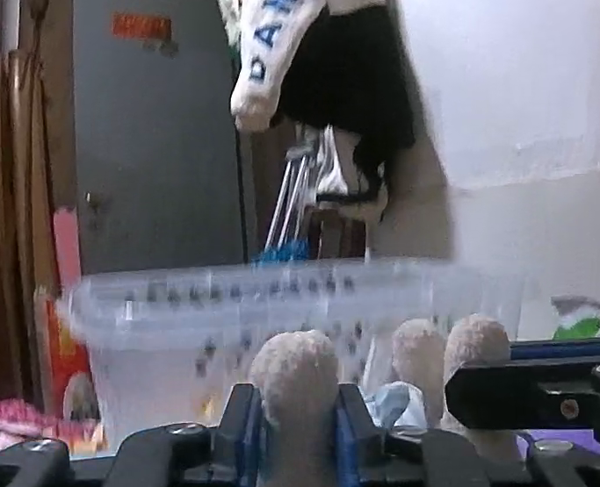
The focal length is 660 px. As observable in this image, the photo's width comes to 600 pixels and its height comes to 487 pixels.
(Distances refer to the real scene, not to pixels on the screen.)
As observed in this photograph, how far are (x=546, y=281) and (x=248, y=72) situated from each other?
78.4 centimetres

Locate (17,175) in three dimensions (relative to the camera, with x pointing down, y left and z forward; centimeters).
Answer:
(-28.9, 118.2, 254.3)

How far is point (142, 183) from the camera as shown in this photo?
2760 millimetres

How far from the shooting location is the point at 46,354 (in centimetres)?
246.4

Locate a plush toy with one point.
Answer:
(294, 375)

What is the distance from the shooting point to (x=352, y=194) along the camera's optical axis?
166.9cm

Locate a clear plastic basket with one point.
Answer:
[294, 304]

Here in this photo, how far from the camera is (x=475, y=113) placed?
1.379 metres

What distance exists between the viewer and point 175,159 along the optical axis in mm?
2820

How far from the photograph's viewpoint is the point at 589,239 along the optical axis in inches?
43.50

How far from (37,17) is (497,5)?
2.259 meters

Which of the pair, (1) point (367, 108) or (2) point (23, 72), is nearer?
(1) point (367, 108)

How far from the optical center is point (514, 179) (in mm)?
1287

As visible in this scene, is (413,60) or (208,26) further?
(208,26)

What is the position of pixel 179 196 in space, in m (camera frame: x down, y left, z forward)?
(-0.205, 0.529, 2.836)

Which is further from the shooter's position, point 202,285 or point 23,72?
point 23,72

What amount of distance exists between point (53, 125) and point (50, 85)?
191 millimetres

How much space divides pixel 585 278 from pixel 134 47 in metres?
2.230

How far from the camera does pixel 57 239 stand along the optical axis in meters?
2.682
